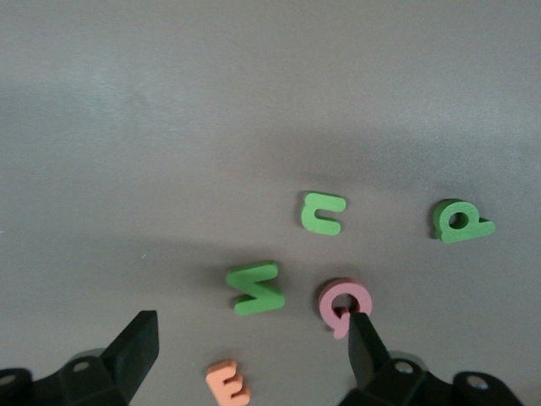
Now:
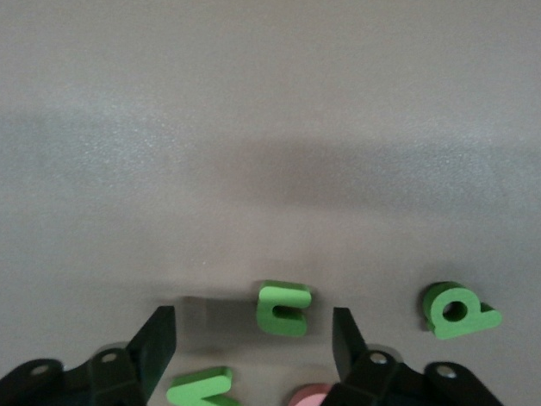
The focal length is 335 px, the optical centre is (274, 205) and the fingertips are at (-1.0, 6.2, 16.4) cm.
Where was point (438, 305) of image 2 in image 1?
[446, 215]
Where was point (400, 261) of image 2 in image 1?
[417, 180]
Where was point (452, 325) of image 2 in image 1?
[455, 231]
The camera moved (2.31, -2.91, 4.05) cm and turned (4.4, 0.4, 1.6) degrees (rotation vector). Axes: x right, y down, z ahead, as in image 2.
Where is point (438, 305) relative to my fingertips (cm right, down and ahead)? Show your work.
Same point in image 1: (446, 215)
Lens distortion: small
With the camera's turn undone = (446, 215) rotated by (-4.4, -0.4, -1.6) degrees = (444, 236)
Disparity in y = 236 - 305 = -69 px
Pixels from centre = 236 - 205 = 31 px
Depth = (focal length * move down - pixels from centre * move ahead) / disparity = (335 * (-2.91) - 31 * 4.05) / (-69) = (-974.85 - 125.55) / (-69) = -1100.4 / (-69) = 15.9 cm
Right of the camera = (x - centre x) * depth / focal length = (438 - 274) * 15.9 / 335 = 7.8 cm
Down from the camera = (y - centre y) * depth / focal length = (305 - 205) * 15.9 / 335 = 4.7 cm
From the fingertips = (right, down, depth) - fingertips = (7.8, 4.7, 15.9) - (-1.0, 6.2, 16.4) = (8.8, -1.5, -0.5) cm
If I closed now, would that point be between the fingertips? no
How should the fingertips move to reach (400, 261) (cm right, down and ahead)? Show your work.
Same point in image 1: (417, 180)
Lens distortion: small
With the camera's turn undone = (417, 180) rotated by (-4.4, -0.4, -1.6) degrees = (413, 202)
Disparity in y = 202 - 261 = -59 px
Pixels from centre = 202 - 205 = -3 px
Depth = (focal length * move down - pixels from centre * move ahead) / disparity = (335 * (-2.91) - (-3) * 4.05) / (-59) = (-974.85 - (-12.15)) / (-59) = -962.7 / (-59) = 16.3 cm
Right of the camera = (x - centre x) * depth / focal length = (400 - 274) * 16.3 / 335 = 6.1 cm
Down from the camera = (y - centre y) * depth / focal length = (261 - 205) * 16.3 / 335 = 2.7 cm
From the fingertips = (right, down, depth) - fingertips = (6.1, 2.7, 16.3) - (-1.0, 6.2, 16.4) = (7.1, -3.5, -0.1) cm
If I closed now, would that point be between the fingertips? no
